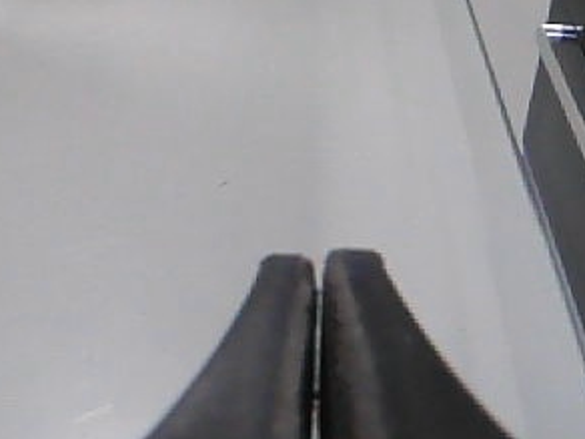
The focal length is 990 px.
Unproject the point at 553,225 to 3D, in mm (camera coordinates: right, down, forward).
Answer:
(395, 9, 1507)

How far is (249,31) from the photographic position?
2237mm

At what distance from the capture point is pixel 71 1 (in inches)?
90.84

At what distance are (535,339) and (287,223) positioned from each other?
43.9 cm

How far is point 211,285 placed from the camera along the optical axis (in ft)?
5.01

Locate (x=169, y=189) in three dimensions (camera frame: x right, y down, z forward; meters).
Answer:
(-0.213, -0.052, 1.719)

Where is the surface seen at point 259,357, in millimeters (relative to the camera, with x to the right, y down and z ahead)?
(-3, 12, 93)

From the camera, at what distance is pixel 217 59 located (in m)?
2.12

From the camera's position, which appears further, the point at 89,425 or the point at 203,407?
the point at 89,425

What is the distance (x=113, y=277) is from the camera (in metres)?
1.52

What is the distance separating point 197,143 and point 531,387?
76.4 cm

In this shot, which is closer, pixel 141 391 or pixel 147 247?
pixel 141 391

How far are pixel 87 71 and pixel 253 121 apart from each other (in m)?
0.39

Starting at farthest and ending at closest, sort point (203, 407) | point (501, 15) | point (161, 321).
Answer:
point (501, 15) → point (161, 321) → point (203, 407)

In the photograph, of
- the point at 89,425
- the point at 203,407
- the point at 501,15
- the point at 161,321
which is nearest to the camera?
the point at 203,407

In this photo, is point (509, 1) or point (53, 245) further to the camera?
point (509, 1)

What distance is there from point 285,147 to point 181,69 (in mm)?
360

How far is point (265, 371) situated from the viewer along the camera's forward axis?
0.09m

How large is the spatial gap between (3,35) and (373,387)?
2185mm

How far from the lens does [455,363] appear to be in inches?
56.14

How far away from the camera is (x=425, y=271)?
1585mm

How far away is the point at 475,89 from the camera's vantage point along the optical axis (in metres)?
2.08
